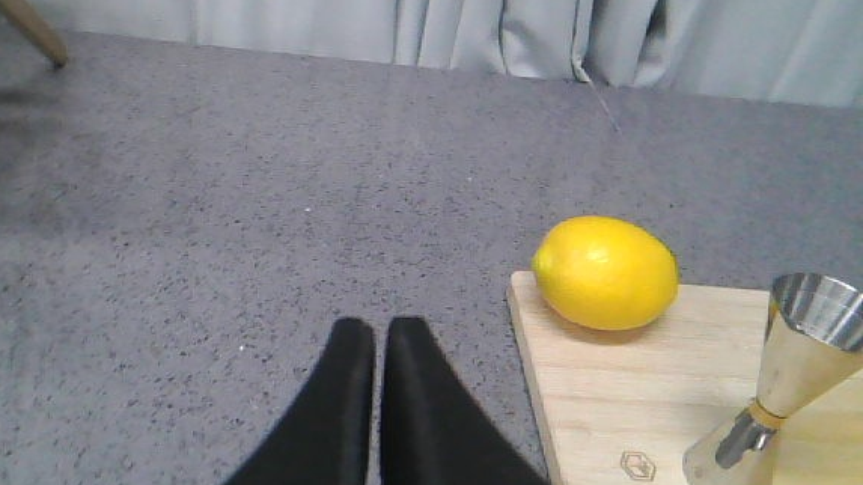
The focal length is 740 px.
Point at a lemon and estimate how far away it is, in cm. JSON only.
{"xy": [607, 273], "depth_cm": 40.5}
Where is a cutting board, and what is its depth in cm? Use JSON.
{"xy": [627, 399], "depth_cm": 40.2}
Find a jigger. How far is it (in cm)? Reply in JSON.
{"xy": [814, 324], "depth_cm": 32.6}
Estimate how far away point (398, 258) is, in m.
0.503
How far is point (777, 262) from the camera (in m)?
0.554
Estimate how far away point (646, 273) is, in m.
0.409
